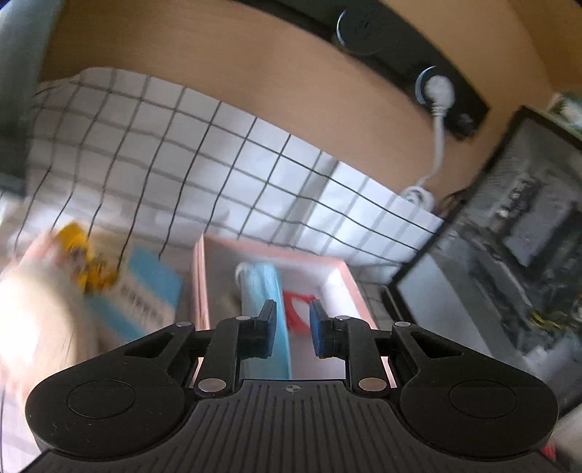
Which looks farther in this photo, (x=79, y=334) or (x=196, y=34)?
(x=196, y=34)

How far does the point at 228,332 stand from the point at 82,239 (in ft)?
0.597

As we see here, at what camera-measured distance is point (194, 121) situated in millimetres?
285

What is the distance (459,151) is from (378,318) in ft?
1.047

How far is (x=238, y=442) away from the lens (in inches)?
1.68

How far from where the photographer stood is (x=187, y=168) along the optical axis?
299 millimetres

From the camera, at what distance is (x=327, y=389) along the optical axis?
0.061 metres

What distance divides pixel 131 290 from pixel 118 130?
0.188 metres

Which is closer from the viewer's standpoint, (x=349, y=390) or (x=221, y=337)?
(x=349, y=390)

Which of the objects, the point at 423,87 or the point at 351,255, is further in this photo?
the point at 351,255

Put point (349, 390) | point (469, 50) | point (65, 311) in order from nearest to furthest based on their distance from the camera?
point (349, 390)
point (65, 311)
point (469, 50)

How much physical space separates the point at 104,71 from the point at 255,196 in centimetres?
25.7

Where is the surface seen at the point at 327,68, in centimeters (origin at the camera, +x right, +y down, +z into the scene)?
(4.3, -20.9, 28.3)

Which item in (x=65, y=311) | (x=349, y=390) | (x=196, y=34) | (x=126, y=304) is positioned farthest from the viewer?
(x=196, y=34)

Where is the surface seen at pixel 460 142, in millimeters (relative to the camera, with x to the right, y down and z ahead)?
(289, -169, 385)

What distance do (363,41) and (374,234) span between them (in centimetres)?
27.8

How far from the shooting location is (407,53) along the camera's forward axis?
0.873 feet

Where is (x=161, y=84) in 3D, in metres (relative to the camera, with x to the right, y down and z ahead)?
(-0.151, -0.180, 0.251)

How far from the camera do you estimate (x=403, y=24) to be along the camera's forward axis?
9.50 inches

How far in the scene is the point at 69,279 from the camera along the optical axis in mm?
132

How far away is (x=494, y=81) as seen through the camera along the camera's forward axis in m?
0.301

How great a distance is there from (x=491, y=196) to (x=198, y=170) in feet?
1.327

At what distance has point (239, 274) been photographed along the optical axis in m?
0.280
